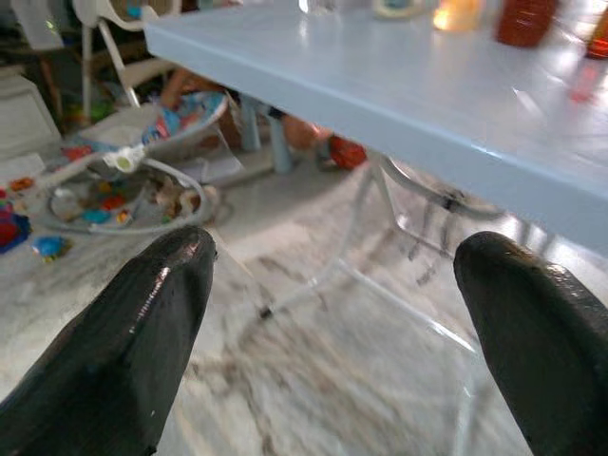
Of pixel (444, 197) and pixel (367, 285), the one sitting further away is pixel (367, 285).
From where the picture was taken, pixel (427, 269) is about 111.5 cm away.
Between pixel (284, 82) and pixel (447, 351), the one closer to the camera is pixel (284, 82).
